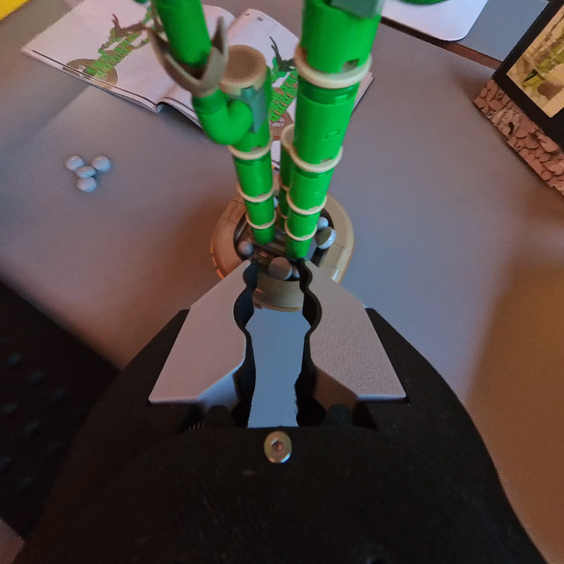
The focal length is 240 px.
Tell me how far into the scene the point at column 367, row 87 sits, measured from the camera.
Around 27.8 centimetres
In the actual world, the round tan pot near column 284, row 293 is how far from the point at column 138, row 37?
Around 38.0 centimetres
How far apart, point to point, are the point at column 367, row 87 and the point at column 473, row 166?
Around 15.1 centimetres
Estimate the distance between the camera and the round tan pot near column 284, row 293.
Around 15.4 centimetres
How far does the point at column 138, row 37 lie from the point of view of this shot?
Around 29.1 centimetres
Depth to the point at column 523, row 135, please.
Around 24.2 centimetres
